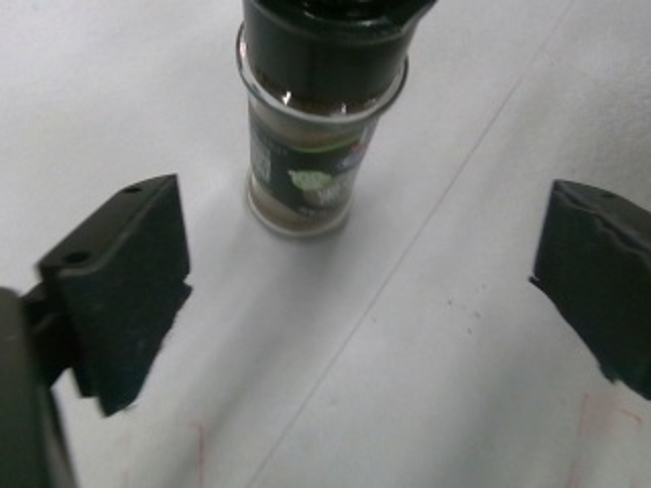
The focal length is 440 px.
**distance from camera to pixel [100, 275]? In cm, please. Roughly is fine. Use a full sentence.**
The distance from the camera to pixel [100, 275] is 7 cm.

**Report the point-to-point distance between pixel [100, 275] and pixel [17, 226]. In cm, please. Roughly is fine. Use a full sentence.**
Pixel [100, 275] and pixel [17, 226] sit about 12 cm from each other.

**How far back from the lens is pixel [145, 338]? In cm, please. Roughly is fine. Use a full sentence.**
The distance from the camera to pixel [145, 338] is 8 cm.

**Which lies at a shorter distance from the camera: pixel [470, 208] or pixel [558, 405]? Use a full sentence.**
Looking at pixel [470, 208] and pixel [558, 405], the camera sits closer to pixel [558, 405].

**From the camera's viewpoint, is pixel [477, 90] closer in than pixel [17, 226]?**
no

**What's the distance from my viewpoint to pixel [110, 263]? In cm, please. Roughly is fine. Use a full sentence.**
The camera sees pixel [110, 263] at a depth of 7 cm.

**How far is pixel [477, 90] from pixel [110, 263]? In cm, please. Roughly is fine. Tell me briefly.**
Straight-line distance, pixel [477, 90] to pixel [110, 263]: 20 cm.

